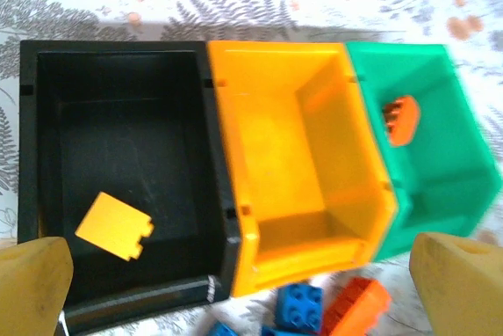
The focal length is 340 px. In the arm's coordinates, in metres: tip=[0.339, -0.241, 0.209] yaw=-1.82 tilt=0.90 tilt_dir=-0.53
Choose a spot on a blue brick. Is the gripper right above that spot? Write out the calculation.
Blue brick: at (299, 301)
Where the gripper would land: (159, 263)
Offset right in the image: about 0.107 m
Offset up in the image: about -0.028 m
Image right, in the arm's axes = (cos(yaw), sin(yaw)) = (cos(-1.82), sin(-1.82)) = (-0.247, -0.969)
Image up, in the arm's axes = (-sin(yaw), cos(yaw)) = (0.969, -0.247)
Move = offset right * image right + offset up * image up = 0.107 * (-0.247, -0.969) + (-0.028) * (0.969, -0.247) = (-0.054, -0.097) m
New position = tip + move = (0.339, -0.241) + (-0.054, -0.097) = (0.285, -0.338) m
Distance to move = sqrt((-0.054)^2 + (-0.097)^2) = 0.111 m
Lined up (within 0.02 m)? 0.111 >= 0.02, so no
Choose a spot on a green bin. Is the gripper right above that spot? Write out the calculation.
Green bin: at (446, 181)
Where the gripper would land: (159, 263)
Offset right in the image: about 0.266 m
Offset up in the image: about 0.071 m
Image right, in the arm's axes = (cos(yaw), sin(yaw)) = (cos(-1.82), sin(-1.82)) = (-0.247, -0.969)
Image up, in the arm's axes = (-sin(yaw), cos(yaw)) = (0.969, -0.247)
Move = offset right * image right + offset up * image up = 0.266 * (-0.247, -0.969) + 0.071 * (0.969, -0.247) = (0.003, -0.275) m
New position = tip + move = (0.339, -0.241) + (0.003, -0.275) = (0.342, -0.516) m
Distance to move = sqrt(0.003^2 + (-0.275)^2) = 0.275 m
Lined up (within 0.02 m)? 0.275 >= 0.02, so no
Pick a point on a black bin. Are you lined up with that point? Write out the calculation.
Black bin: at (118, 116)
Where the gripper would land: (159, 263)
Offset right in the image: about -0.042 m
Offset up in the image: about 0.115 m
Image right, in the arm's axes = (cos(yaw), sin(yaw)) = (cos(-1.82), sin(-1.82)) = (-0.247, -0.969)
Image up, in the arm's axes = (-sin(yaw), cos(yaw)) = (0.969, -0.247)
Move = offset right * image right + offset up * image up = -0.042 * (-0.247, -0.969) + 0.115 * (0.969, -0.247) = (0.122, 0.012) m
New position = tip + move = (0.339, -0.241) + (0.122, 0.012) = (0.461, -0.229) m
Distance to move = sqrt(0.122^2 + 0.012^2) = 0.123 m
Lined up (within 0.02 m)? 0.123 >= 0.02, so no
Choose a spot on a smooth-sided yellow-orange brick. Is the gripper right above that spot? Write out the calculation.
Smooth-sided yellow-orange brick: at (112, 225)
Where the gripper would land: (159, 263)
Offset right in the image: about -0.036 m
Offset up in the image: about 0.024 m
Image right, in the arm's axes = (cos(yaw), sin(yaw)) = (cos(-1.82), sin(-1.82)) = (-0.247, -0.969)
Image up, in the arm's axes = (-sin(yaw), cos(yaw)) = (0.969, -0.247)
Move = offset right * image right + offset up * image up = -0.036 * (-0.247, -0.969) + 0.024 * (0.969, -0.247) = (0.032, 0.029) m
New position = tip + move = (0.339, -0.241) + (0.032, 0.029) = (0.371, -0.212) m
Distance to move = sqrt(0.032^2 + 0.029^2) = 0.043 m
Lined up (within 0.02 m)? 0.043 >= 0.02, so no
